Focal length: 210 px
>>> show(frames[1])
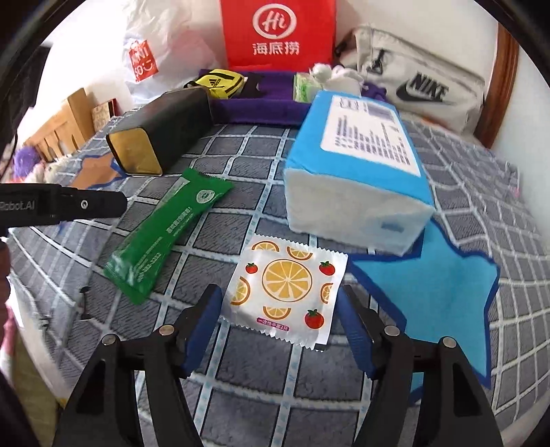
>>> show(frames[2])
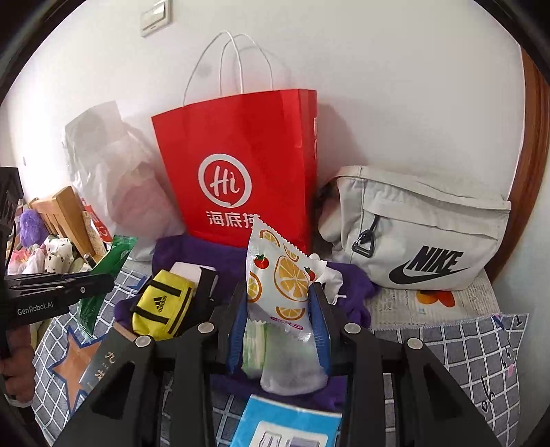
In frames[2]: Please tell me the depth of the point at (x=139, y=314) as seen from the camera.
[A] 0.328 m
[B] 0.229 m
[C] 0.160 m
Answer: [B] 0.229 m
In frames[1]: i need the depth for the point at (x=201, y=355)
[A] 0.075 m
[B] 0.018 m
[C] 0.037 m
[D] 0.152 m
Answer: [A] 0.075 m
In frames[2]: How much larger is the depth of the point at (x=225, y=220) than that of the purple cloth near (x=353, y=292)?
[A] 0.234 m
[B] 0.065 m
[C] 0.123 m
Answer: [B] 0.065 m
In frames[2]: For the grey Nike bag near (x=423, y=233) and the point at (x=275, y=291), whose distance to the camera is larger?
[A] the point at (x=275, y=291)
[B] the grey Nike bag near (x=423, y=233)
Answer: [B] the grey Nike bag near (x=423, y=233)
